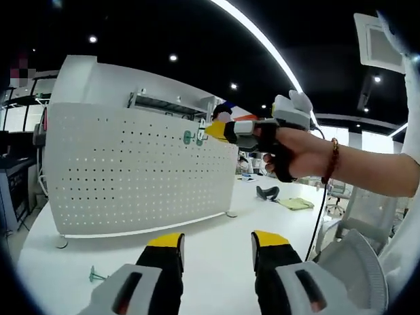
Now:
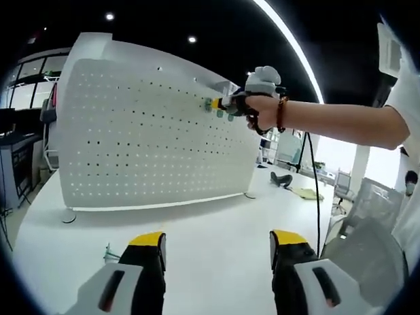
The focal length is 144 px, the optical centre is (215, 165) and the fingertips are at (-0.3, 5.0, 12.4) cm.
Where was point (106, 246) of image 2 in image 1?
[90, 268]
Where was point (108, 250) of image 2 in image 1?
[93, 271]
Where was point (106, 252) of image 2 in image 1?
[92, 274]
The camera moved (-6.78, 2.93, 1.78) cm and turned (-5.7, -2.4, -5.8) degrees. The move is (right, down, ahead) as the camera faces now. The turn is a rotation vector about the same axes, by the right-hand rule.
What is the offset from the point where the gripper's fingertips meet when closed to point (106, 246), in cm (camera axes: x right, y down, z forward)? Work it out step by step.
Match in image 1: (90, 268)
Lens distortion: too large to triangulate
Depth by eye: about 18.6 cm
Right of the camera: about -21.4 cm
Down from the camera: about 15.7 cm
Offset = (right, down, depth) - fingertips = (-21.4, 15.7, 18.6) - (-0.3, 5.0, 12.4) = (-21.1, 10.7, 6.2) cm
Between the fingers? no
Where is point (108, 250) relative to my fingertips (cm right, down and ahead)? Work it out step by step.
Match in image 1: (93, 271)
Lens distortion: too large to triangulate
Depth by eye: about 16.8 cm
Right of the camera: about -19.0 cm
Down from the camera: about 14.9 cm
Offset = (right, down, depth) - fingertips = (-19.0, 14.9, 16.8) - (-0.3, 5.0, 12.4) = (-18.7, 9.9, 4.4) cm
Between the fingers? no
